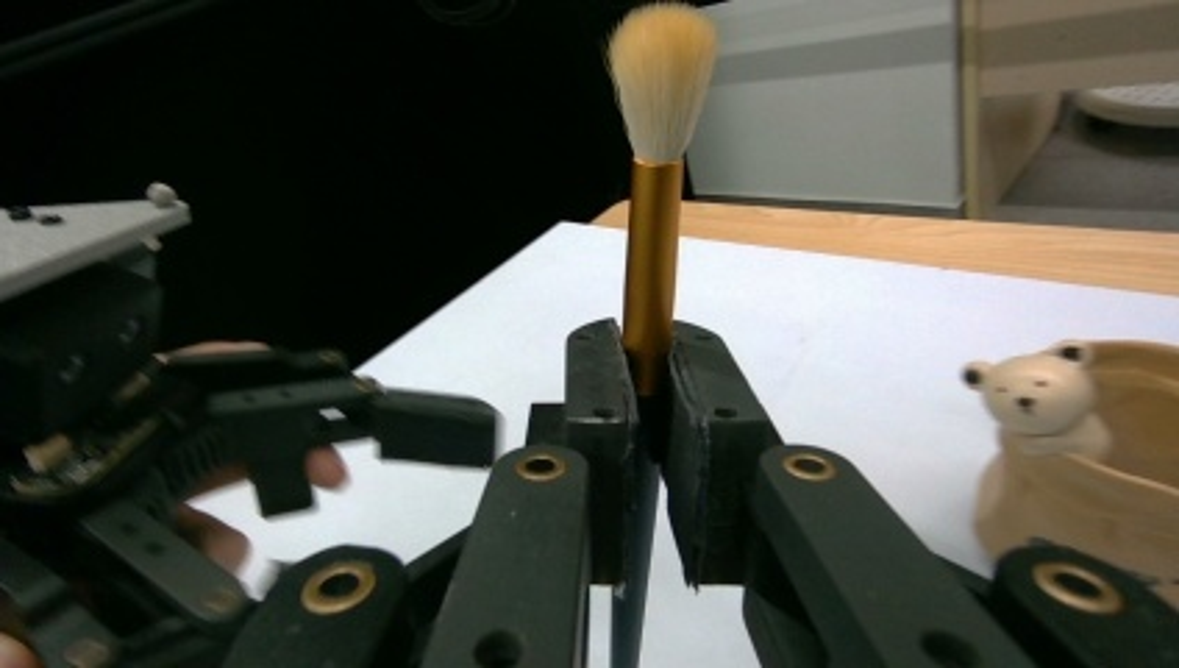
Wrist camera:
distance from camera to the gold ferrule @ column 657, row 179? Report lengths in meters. 0.088 m
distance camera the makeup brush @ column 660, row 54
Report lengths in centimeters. 7.9 cm
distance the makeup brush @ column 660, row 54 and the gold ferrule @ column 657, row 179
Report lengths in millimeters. 17 mm
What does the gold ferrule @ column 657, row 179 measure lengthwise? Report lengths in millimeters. 37 mm
